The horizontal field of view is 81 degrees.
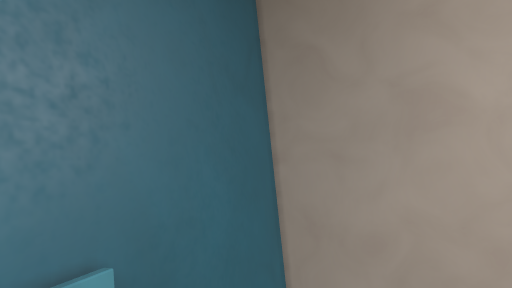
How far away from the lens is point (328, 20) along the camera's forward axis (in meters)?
2.013

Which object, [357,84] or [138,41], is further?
[357,84]

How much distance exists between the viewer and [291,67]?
6.903 ft

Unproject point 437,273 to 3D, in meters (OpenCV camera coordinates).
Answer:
(1.014, 0.723, 1.694)

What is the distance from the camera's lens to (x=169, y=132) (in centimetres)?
116.8

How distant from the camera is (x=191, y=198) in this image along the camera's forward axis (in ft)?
4.063

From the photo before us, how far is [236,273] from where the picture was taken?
4.865 feet

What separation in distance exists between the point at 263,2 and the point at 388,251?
1.872m

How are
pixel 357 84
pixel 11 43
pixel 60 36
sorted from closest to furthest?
1. pixel 11 43
2. pixel 60 36
3. pixel 357 84

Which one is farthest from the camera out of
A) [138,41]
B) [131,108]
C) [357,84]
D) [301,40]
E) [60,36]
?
[301,40]

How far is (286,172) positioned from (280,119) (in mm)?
371

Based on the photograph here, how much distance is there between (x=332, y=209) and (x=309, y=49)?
107.5 centimetres

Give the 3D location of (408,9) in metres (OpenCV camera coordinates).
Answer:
(0.913, -0.806, 1.816)

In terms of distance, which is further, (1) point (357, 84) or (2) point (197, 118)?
(1) point (357, 84)

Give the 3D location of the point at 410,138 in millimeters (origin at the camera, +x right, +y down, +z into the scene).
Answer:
(907, -32, 1780)

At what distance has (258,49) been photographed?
2162 mm

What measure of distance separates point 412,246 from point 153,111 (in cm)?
159.8

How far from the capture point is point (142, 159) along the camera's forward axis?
1.024 m

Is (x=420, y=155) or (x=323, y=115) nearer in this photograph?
(x=420, y=155)

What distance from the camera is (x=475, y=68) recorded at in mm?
1665

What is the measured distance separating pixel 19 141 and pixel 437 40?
199.3 centimetres

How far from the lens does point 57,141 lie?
0.771 metres

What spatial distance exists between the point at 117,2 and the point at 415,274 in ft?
6.489
